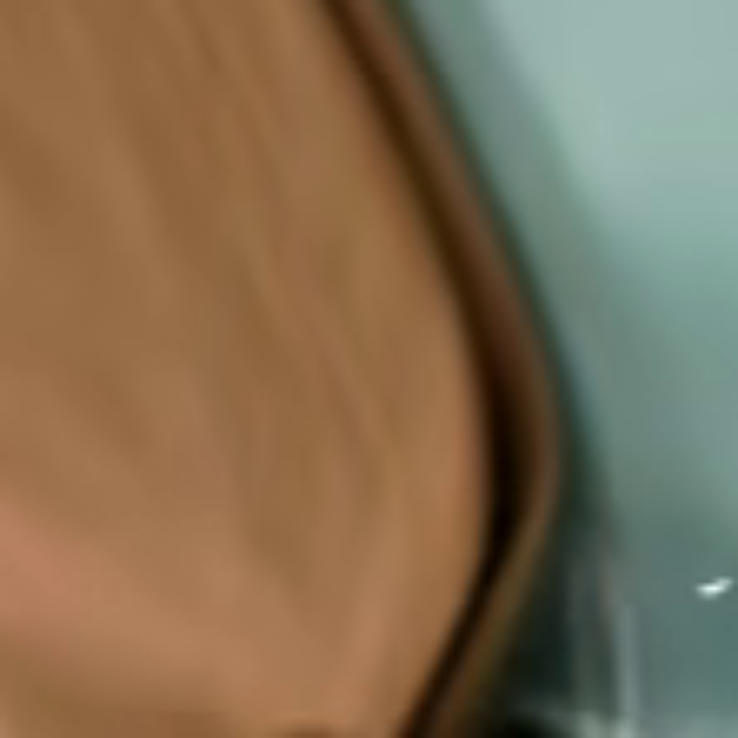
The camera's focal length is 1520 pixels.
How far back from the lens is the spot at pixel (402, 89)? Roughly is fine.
Maybe 14 cm.
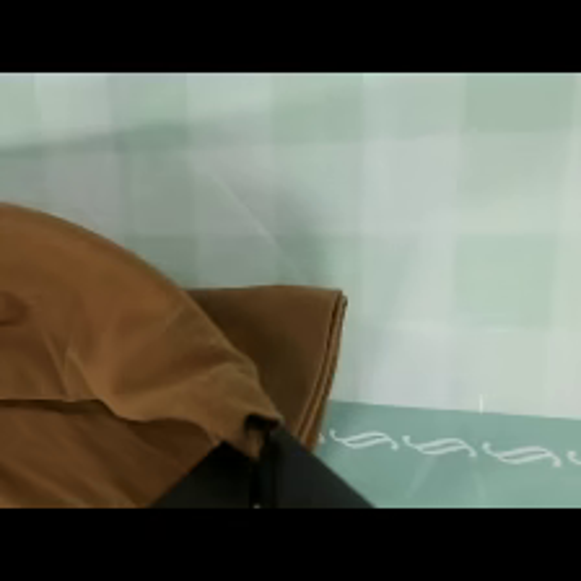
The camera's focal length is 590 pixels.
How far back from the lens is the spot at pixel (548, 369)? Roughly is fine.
Maybe 27 cm.
